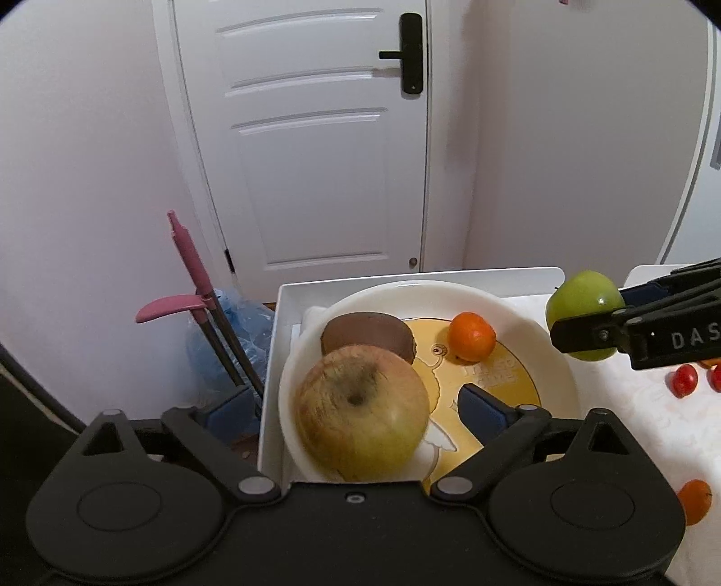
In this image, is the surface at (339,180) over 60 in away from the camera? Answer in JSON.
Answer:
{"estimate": false}
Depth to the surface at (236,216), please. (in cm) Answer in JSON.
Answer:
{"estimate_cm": 114.3}
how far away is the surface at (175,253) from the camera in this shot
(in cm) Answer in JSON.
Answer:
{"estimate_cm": 93.6}
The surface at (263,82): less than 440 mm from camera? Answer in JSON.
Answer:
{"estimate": false}
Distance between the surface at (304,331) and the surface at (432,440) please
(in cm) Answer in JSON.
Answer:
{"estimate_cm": 11.7}
